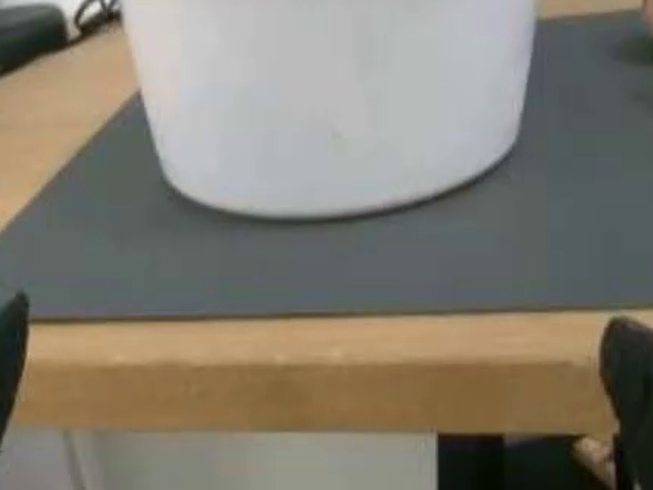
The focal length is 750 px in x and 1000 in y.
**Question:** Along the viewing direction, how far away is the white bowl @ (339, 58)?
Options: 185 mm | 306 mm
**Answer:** 306 mm

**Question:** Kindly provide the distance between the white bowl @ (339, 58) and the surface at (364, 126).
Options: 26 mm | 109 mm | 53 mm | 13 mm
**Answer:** 26 mm

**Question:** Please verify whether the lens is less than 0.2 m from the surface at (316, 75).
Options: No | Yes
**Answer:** No

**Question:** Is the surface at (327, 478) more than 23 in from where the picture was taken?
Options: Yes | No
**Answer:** Yes

